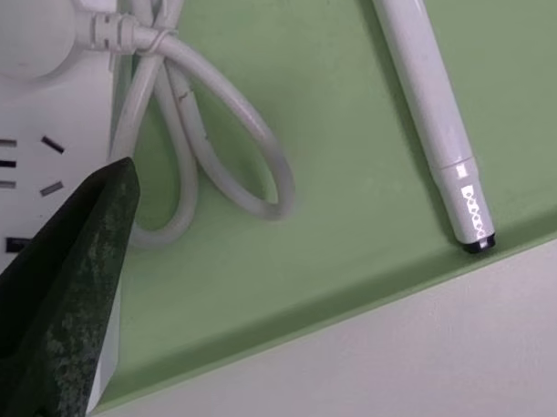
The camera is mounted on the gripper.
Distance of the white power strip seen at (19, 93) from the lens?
7.0 inches

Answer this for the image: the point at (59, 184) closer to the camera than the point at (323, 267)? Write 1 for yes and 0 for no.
1

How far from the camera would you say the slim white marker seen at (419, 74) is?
8.1 inches

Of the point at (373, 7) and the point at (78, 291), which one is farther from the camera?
the point at (373, 7)

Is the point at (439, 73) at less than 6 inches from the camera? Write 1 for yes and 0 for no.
0

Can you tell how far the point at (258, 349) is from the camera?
8.8 inches

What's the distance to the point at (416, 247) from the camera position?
9.1 inches

